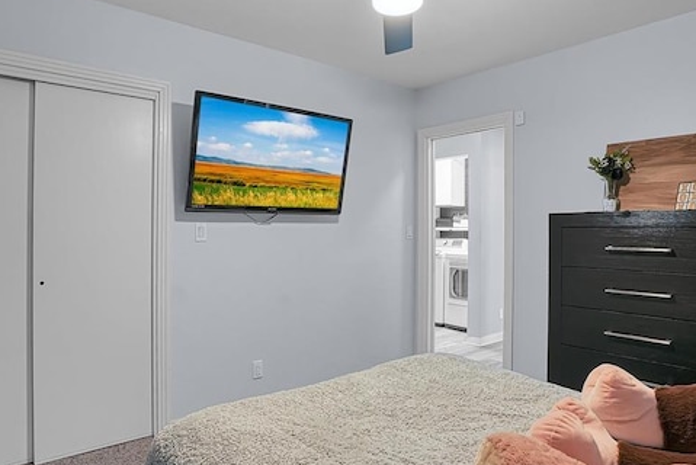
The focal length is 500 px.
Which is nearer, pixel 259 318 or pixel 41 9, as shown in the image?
pixel 41 9

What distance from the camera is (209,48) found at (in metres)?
3.21

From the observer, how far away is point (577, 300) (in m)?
2.73

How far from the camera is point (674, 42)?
2.93m

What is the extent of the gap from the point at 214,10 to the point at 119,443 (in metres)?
2.53

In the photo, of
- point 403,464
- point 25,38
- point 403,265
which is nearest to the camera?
point 403,464

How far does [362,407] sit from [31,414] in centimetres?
205

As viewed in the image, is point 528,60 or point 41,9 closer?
point 41,9

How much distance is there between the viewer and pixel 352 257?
394 cm

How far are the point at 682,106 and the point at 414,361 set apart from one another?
2.20 metres

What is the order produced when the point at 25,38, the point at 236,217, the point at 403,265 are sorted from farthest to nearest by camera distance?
the point at 403,265 → the point at 236,217 → the point at 25,38

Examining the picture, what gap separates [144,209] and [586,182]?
277 cm

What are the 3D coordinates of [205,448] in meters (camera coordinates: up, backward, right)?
(-0.53, -1.21, -0.35)

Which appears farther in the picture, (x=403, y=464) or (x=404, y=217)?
(x=404, y=217)

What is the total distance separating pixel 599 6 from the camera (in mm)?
2788

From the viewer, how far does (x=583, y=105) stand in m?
3.32

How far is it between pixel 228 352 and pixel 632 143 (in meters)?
2.82

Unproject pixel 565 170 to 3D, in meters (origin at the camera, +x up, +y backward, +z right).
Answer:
(0.41, -3.39, 1.45)

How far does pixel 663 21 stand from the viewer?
9.75ft

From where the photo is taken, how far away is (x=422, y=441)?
124 centimetres

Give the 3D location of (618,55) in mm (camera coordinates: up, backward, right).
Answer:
(1083, -3160, 1661)

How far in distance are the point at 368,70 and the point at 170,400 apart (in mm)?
2726

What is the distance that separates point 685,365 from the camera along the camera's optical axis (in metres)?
2.31
